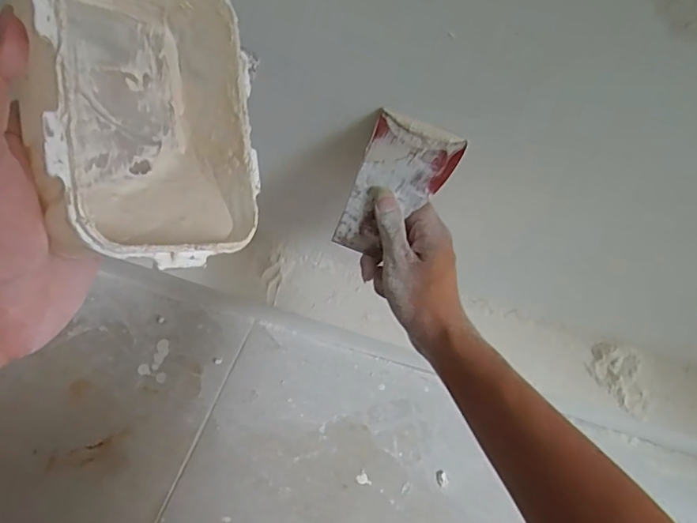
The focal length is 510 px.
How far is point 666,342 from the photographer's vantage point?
607mm

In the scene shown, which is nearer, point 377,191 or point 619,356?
point 377,191

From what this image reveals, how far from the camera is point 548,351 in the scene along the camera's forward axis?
61.7cm

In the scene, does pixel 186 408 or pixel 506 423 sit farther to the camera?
pixel 186 408

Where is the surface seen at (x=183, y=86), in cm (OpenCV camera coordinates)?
(-9.3, -9.8, 28.6)

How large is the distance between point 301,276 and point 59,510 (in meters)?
0.379

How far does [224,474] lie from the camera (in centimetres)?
60.2

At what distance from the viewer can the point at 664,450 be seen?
0.636 metres

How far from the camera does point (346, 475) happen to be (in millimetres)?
605

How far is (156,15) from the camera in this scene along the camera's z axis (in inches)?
10.60

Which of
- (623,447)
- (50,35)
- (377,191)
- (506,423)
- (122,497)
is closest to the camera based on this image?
(50,35)

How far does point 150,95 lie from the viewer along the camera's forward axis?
272 mm

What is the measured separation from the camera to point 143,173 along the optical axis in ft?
0.866

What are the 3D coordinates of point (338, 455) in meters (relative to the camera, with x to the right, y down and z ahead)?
(-0.012, 0.234, 0.615)

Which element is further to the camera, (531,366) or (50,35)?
(531,366)

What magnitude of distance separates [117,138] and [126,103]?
0.068ft

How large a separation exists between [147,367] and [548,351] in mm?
500

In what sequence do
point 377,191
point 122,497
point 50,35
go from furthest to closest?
point 122,497, point 377,191, point 50,35

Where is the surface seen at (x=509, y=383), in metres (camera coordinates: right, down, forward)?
(0.113, 0.086, 0.357)

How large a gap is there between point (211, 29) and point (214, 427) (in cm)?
48.8

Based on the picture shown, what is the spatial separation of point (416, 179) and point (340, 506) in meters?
0.396

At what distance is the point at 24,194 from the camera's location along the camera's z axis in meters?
0.194

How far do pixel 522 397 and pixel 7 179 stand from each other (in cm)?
31.7
